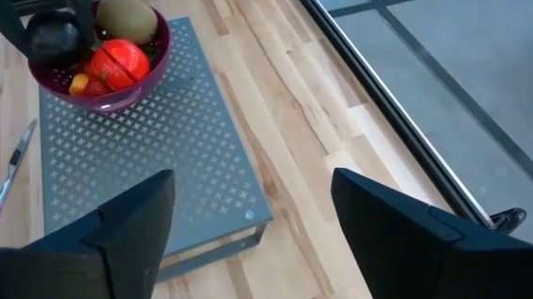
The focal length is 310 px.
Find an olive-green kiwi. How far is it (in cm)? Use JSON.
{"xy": [128, 17], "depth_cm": 33.9}
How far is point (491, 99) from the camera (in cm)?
162.8
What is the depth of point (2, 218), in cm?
43.9
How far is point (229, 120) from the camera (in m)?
0.364
